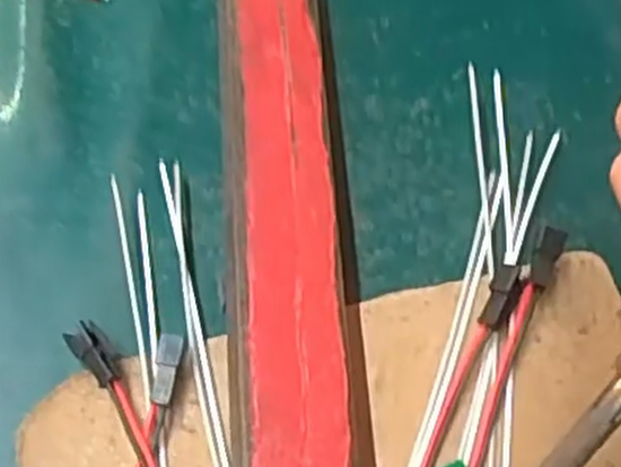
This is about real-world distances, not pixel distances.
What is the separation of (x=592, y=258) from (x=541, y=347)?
0.111 ft

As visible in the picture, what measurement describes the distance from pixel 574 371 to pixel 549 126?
83mm

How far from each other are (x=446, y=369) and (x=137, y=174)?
4.28 inches

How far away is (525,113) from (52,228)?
154 mm

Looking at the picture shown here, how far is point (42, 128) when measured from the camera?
276mm

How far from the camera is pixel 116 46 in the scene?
11.61 inches

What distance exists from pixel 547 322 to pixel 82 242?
0.449ft

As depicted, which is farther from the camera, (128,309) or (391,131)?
(391,131)

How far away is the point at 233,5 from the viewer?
0.28 m

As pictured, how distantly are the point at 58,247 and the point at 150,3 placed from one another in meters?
0.09

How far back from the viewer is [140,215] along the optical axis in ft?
0.87

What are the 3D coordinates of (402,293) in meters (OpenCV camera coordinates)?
(0.027, 0.017, 0.262)

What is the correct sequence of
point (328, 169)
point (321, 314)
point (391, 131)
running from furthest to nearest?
1. point (391, 131)
2. point (328, 169)
3. point (321, 314)

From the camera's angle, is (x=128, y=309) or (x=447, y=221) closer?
(x=128, y=309)

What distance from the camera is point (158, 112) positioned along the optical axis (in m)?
0.28

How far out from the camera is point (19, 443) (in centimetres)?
22.9

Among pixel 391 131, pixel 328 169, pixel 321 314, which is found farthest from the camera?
pixel 391 131

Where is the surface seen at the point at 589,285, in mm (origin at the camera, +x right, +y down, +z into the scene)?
(82, 15, 267)

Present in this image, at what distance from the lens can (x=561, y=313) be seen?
0.26 meters

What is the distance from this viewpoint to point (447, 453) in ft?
0.79

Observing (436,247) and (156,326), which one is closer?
(156,326)

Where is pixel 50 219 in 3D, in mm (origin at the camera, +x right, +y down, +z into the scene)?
(-77, -4, 264)

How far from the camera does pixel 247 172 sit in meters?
0.25
